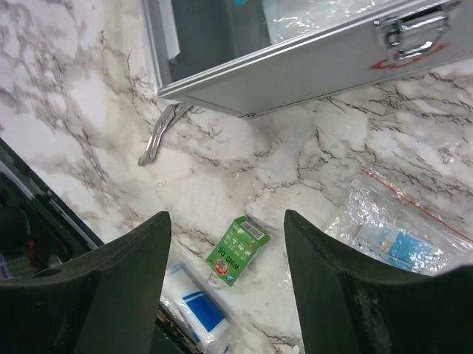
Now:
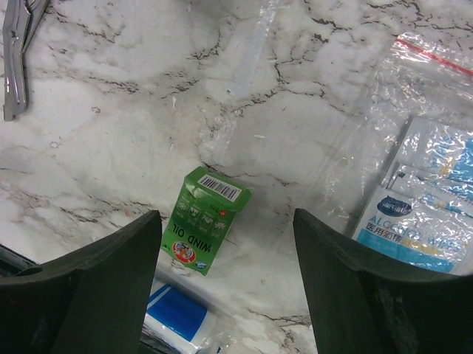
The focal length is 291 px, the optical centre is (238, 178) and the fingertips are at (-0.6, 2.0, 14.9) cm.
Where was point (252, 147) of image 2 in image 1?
[276, 211]
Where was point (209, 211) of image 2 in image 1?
[243, 242]
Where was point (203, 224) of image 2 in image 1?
[237, 250]
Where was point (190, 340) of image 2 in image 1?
[209, 331]
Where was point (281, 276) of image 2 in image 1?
[279, 302]
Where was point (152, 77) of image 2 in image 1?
[229, 160]
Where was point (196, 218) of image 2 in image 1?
[234, 245]
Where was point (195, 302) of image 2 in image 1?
[217, 310]
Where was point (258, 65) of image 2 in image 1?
[288, 166]
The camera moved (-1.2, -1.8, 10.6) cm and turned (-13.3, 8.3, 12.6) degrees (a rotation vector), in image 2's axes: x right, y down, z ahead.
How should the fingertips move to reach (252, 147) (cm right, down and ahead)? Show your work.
Match in image 1: (276, 211)
Lens distortion: small
Without the rotation = (276, 211) rotated by (13.3, -8.3, -12.6) degrees = (233, 139)
Parallax in x = 233 − 252 = -19 px
Pixels from centre = 233 − 238 = -5 px
Depth = (focal length × move right − pixels from centre × move ahead) ÷ parallax = (291 × (-1.2) − (-5) × 10.6) ÷ (-19) = (-349.2 − (-53)) ÷ (-19) = -296.2 ÷ (-19) = 15.6 cm
Right of the camera = (x − centre x) × depth ÷ focal length = (252 − 238) × 15.6 ÷ 291 = 0.8 cm
Down from the camera = (y − centre y) × depth ÷ focal length = (147 − 178) × 15.6 ÷ 291 = -1.7 cm
Offset = (right, down, depth) − fingertips = (0.8, -1.7, 15.6) − (-0.6, 2.0, 14.9) = (1.4, -3.7, 0.7) cm
Is that point where the fingertips would close? no
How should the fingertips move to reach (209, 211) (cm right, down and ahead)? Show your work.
Match in image 1: (243, 242)
Lens distortion: small
Without the rotation = (243, 242) rotated by (13.3, -8.3, -12.6) degrees = (207, 176)
Parallax in y = 176 − 211 = -35 px
Pixels from centre = 176 − 178 = -2 px
Depth = (focal length × move down − pixels from centre × move ahead) ÷ parallax = (291 × (-1.8) − (-2) × 10.6) ÷ (-35) = (-523.8 − (-21.2)) ÷ (-35) = -502.6 ÷ (-35) = 14.4 cm
Right of the camera = (x − centre x) × depth ÷ focal length = (209 − 238) × 14.4 ÷ 291 = -1.4 cm
Down from the camera = (y − centre y) × depth ÷ focal length = (211 − 178) × 14.4 ÷ 291 = 1.6 cm
Offset = (right, down, depth) − fingertips = (-1.4, 1.6, 14.4) − (-0.6, 2.0, 14.9) = (-0.8, -0.4, -0.5) cm
Is that point where the fingertips would close? yes
